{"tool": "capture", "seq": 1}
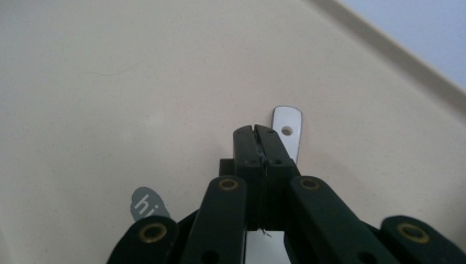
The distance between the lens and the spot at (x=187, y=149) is 15 cm.
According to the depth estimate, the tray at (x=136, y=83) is 17 cm from the camera.
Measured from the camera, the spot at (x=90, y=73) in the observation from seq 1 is 17 cm away.
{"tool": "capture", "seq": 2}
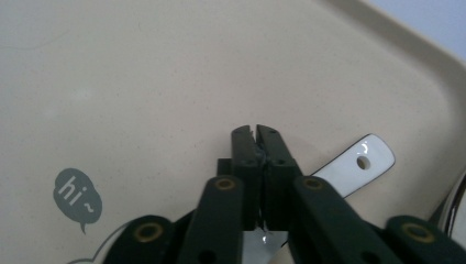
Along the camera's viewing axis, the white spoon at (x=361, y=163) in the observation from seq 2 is 12 cm out.
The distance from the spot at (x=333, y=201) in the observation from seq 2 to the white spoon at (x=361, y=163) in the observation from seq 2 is 6 cm.
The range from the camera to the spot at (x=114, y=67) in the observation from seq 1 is 17 cm.
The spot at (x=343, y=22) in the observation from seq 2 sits 14 cm from the camera.
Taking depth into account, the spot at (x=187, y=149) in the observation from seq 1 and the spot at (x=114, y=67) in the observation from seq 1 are 9 cm apart.
